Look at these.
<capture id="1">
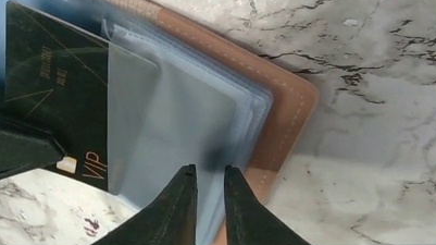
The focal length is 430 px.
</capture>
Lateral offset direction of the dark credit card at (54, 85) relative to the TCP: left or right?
left
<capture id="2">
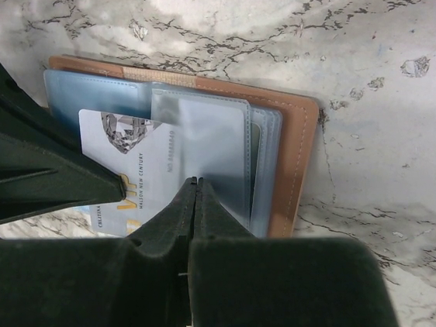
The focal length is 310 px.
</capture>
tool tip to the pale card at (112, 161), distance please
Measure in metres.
0.051
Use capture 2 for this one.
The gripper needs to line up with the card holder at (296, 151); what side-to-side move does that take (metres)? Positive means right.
0.042
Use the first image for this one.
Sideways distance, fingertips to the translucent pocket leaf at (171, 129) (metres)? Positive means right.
-0.015
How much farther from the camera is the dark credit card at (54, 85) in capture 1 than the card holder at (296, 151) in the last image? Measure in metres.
0.032
